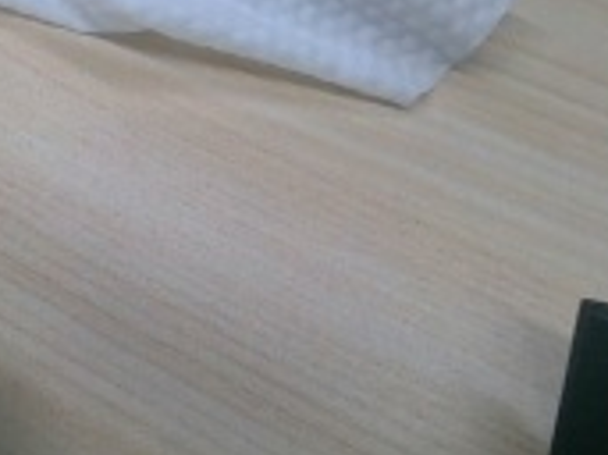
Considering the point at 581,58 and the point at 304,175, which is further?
the point at 581,58

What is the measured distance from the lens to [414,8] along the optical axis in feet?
0.450

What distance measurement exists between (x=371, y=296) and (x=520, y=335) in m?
0.022

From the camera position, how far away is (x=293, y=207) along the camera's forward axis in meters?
0.123

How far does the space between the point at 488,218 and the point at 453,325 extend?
2.0 centimetres

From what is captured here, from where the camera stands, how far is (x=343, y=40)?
137 mm

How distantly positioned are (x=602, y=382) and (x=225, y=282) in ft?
0.168

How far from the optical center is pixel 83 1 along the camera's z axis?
132 mm

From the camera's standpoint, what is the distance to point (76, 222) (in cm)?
11.5

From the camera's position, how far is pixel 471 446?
0.352 ft

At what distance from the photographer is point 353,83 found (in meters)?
0.135

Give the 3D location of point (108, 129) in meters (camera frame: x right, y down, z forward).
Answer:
(-0.032, -0.016, 0.126)

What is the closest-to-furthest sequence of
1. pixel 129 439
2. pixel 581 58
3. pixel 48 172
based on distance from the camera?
pixel 129 439, pixel 48 172, pixel 581 58

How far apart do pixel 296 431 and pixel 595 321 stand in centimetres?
3.9

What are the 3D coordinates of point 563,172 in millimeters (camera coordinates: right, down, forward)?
(41, -9, 135)

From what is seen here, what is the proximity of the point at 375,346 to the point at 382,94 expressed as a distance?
46 millimetres

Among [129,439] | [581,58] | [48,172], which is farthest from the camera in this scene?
[581,58]

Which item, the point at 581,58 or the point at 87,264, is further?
the point at 581,58

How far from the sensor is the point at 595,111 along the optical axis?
0.144 meters

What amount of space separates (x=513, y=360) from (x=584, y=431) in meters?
0.027

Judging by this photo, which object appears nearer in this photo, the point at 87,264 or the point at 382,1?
the point at 87,264

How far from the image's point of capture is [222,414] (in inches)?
4.06

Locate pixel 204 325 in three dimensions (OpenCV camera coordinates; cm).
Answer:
(-1.4, 1.4, 11.0)
